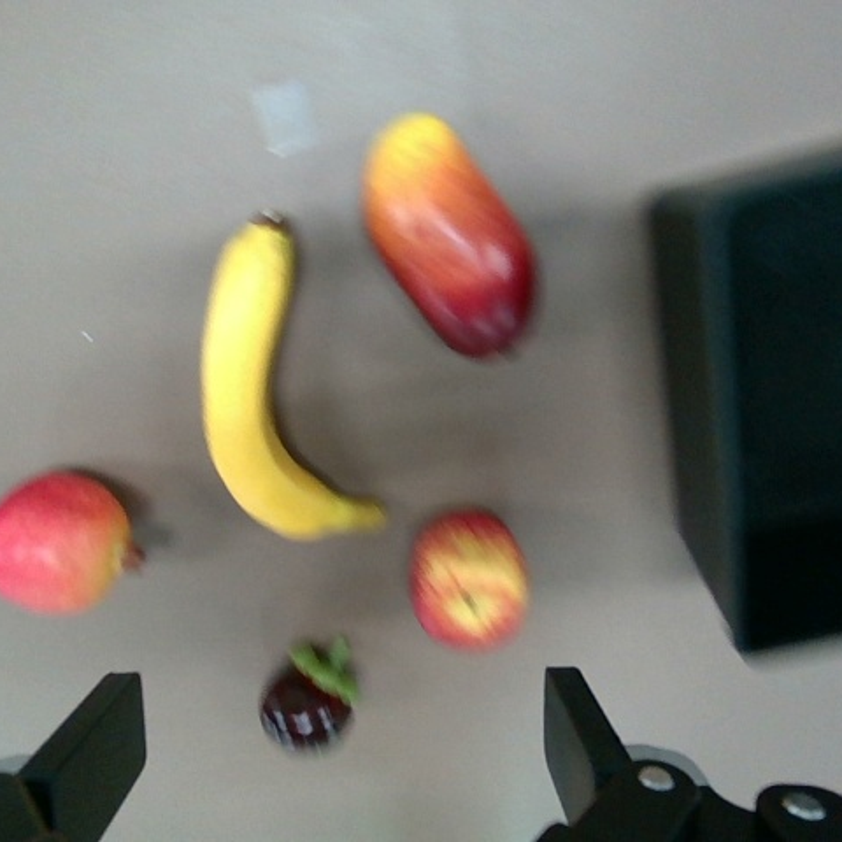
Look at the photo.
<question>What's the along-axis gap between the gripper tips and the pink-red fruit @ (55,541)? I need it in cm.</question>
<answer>19.6</answer>
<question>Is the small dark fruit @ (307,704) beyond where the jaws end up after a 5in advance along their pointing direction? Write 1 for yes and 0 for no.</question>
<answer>1</answer>
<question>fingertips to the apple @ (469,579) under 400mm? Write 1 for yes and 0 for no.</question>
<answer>1</answer>
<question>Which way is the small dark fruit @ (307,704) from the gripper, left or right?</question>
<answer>left</answer>
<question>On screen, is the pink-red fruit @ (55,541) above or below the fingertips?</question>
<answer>above</answer>
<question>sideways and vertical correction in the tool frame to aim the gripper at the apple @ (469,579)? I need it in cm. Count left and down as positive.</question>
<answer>[-5.3, +3.9]</answer>
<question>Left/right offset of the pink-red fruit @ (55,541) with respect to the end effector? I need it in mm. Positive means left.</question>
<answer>+169</answer>
